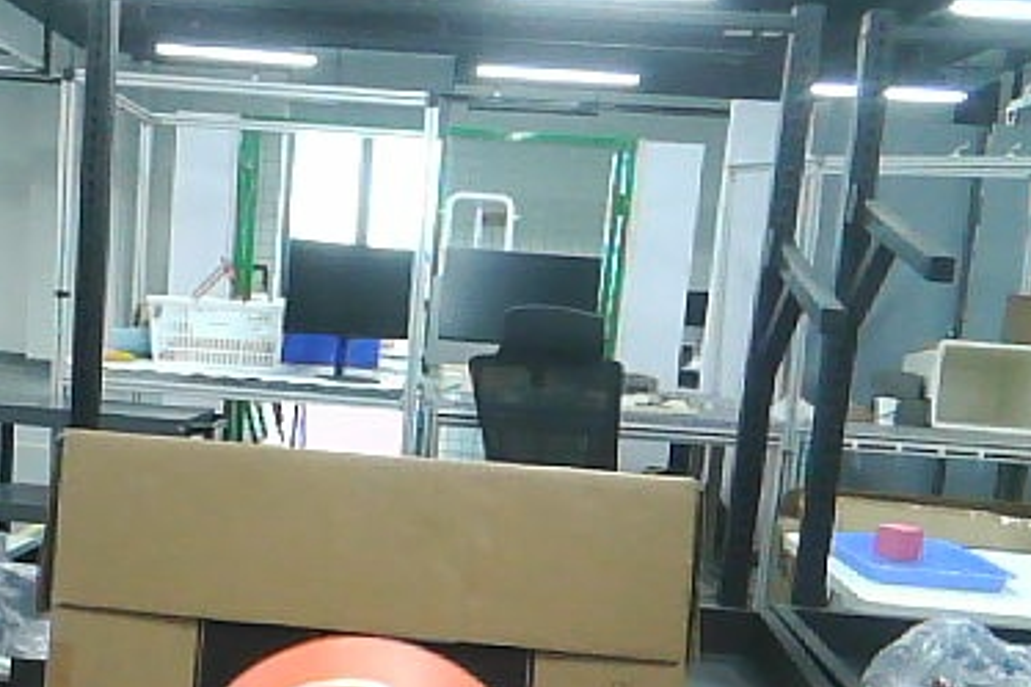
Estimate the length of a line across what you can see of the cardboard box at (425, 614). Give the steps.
Actual span: about 44.8 cm
Endpoints: (52, 586), (690, 634)
Span in the image = sqrt((690 - 52)^2 + (634 - 586)^2) = 640 px
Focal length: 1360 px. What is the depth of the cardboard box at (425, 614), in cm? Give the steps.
Distance from the camera = focal length * actual span / span in the image = 1360 * 44.8 / 640 = 95.2 cm
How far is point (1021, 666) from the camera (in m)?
1.621
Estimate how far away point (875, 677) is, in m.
1.654
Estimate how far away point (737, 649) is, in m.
1.777
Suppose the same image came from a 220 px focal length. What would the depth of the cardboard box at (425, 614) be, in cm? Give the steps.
Distance from the camera = focal length * actual span / span in the image = 220 * 44.8 / 640 = 15.4 cm
